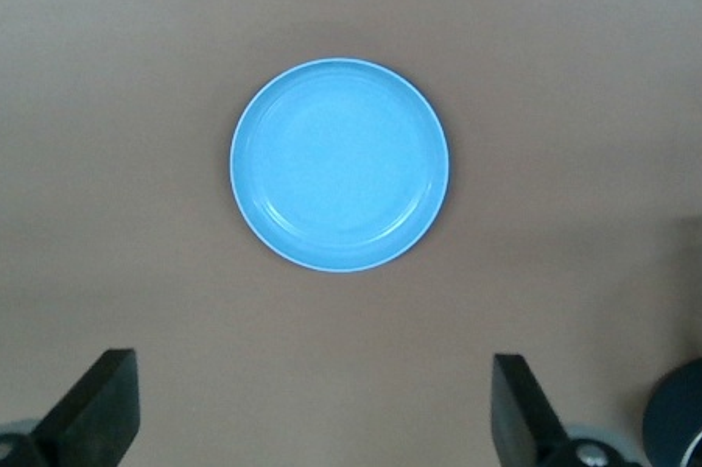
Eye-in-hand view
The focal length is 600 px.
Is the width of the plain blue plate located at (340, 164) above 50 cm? no
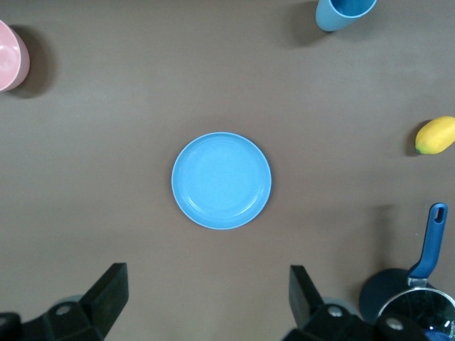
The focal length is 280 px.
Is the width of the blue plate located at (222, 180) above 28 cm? no
